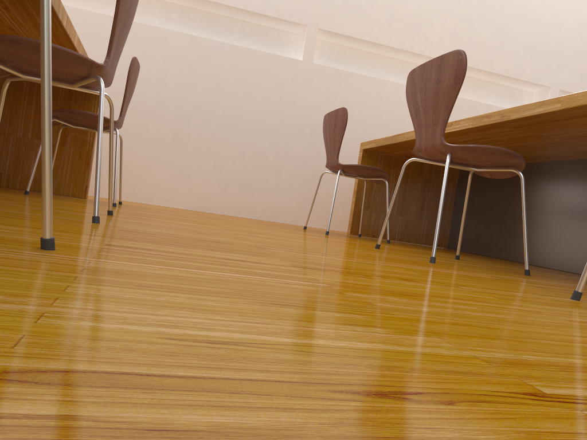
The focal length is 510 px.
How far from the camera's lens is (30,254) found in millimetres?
600

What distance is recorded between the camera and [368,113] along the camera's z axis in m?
3.90

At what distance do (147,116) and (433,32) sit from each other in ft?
7.57

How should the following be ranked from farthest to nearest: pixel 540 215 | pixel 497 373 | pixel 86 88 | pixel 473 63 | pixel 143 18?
pixel 473 63 → pixel 143 18 → pixel 540 215 → pixel 86 88 → pixel 497 373

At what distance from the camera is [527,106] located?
1843 mm

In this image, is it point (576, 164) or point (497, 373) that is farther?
point (576, 164)

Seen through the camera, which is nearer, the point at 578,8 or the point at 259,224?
the point at 259,224

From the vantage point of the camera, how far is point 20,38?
1.15 meters

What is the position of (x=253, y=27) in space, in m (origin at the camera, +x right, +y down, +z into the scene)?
(-0.30, -1.46, 3.86)

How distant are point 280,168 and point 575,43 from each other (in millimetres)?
2837

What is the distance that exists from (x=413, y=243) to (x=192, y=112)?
5.82 feet

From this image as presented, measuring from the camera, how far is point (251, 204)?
12.1 ft

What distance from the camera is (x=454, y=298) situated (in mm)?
781

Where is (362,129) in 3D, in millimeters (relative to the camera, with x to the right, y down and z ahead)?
(530, -697, 3899)

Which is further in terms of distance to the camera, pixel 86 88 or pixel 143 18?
pixel 143 18

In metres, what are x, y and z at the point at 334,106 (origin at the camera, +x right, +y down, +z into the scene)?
(0.31, -0.85, 3.83)

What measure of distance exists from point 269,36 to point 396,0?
3.36 feet

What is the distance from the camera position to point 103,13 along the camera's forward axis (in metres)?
3.57

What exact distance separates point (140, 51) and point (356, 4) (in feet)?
5.35

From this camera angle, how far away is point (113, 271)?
0.57m

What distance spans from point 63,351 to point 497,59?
4514 millimetres

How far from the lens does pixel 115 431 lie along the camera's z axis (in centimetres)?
20

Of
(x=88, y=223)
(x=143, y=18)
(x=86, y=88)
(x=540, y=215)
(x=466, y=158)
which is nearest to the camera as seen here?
(x=88, y=223)
